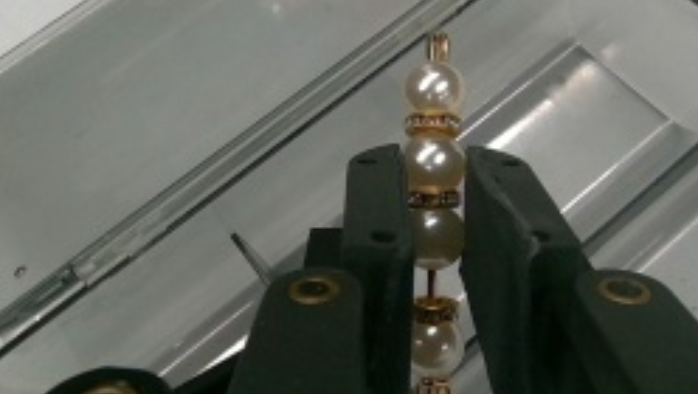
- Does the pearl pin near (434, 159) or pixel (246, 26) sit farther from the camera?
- pixel (246, 26)
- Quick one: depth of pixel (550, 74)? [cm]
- 18.8 centimeters
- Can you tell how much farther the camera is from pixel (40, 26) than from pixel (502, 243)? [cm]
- 15.3 centimeters
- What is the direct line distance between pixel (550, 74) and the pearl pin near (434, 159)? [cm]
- 10.4 centimeters
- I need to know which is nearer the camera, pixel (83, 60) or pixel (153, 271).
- pixel (153, 271)
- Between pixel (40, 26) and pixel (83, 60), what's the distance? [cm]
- 3.2 centimeters
